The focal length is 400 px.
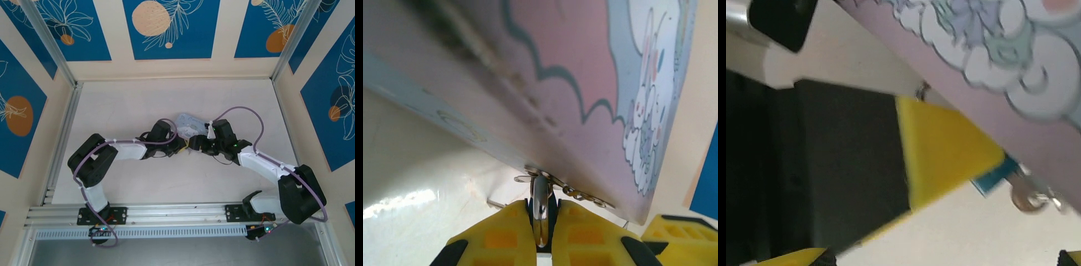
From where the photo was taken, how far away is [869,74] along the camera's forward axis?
0.28 m

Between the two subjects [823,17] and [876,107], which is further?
[823,17]

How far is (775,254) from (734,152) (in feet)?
0.12

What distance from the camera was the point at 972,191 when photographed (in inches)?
8.45

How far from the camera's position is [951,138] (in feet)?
0.42

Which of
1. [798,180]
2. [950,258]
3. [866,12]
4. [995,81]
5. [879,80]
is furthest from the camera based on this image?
[879,80]

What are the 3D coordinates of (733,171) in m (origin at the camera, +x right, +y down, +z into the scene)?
(-0.051, 0.012, 0.125)

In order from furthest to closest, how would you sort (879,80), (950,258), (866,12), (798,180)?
(879,80) → (950,258) → (866,12) → (798,180)

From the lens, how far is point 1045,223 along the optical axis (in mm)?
181

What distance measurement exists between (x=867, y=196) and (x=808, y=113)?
3.3 cm

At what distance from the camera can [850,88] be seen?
0.13 meters

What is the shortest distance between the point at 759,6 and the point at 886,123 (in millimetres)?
62

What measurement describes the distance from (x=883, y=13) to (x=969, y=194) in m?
0.11

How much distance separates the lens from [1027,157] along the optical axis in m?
0.10

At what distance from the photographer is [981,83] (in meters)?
0.11

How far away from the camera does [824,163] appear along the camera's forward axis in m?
0.13

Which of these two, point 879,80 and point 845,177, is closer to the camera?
point 845,177

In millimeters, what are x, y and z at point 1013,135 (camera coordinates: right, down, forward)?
(30, 1, 107)

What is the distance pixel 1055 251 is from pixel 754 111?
0.14 m

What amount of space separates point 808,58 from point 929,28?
0.797ft

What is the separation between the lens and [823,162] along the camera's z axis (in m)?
0.13

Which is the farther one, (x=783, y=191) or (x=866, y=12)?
(x=866, y=12)

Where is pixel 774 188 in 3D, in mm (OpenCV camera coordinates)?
(-42, 18, 136)
